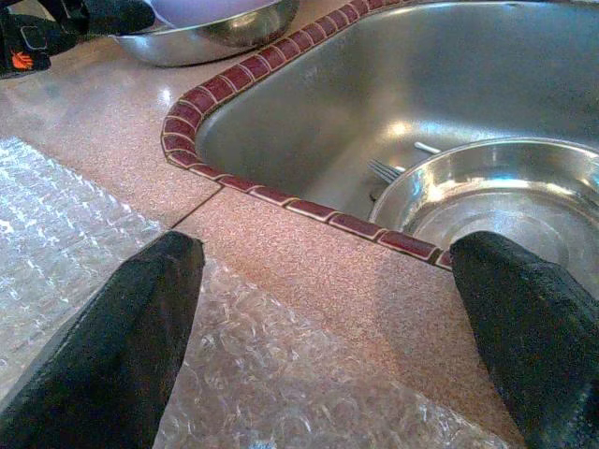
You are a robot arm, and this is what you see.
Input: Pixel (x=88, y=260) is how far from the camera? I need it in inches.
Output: About 5.5 inches.
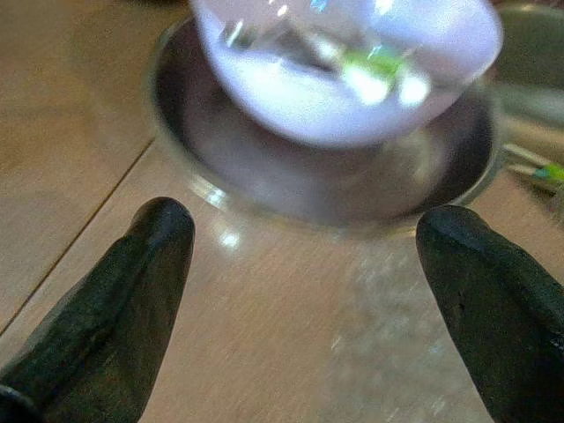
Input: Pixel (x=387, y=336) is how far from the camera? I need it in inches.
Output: About 6.1 inches.
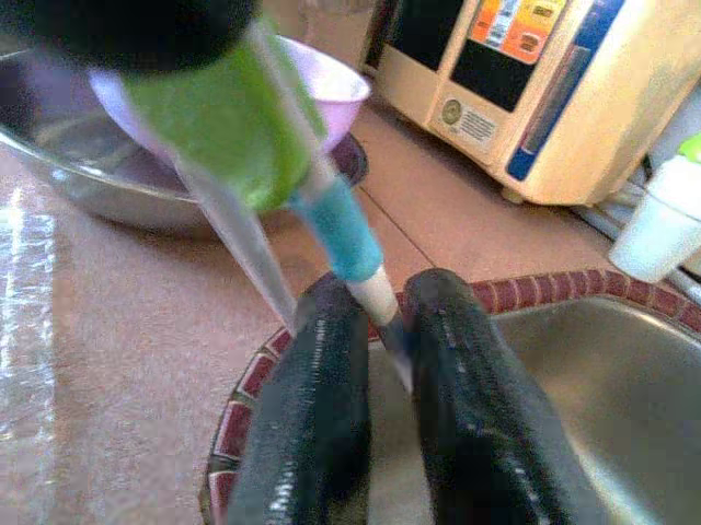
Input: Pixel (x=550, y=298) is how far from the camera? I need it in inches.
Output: About 10.6 inches.
